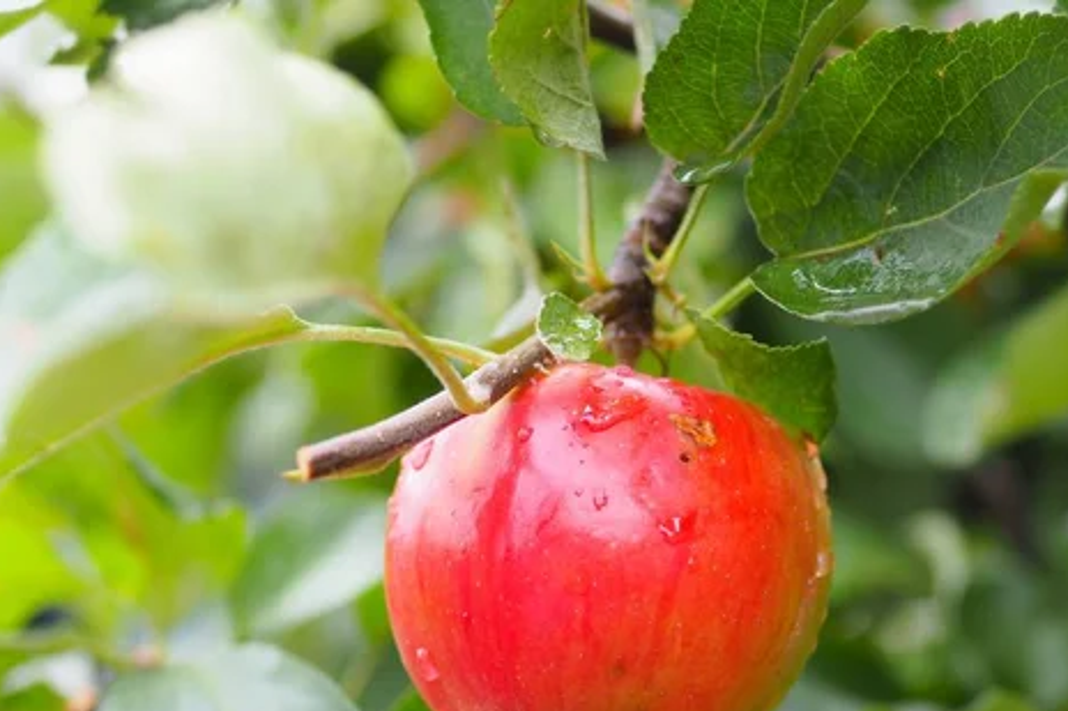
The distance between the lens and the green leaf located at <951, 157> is 408 mm.
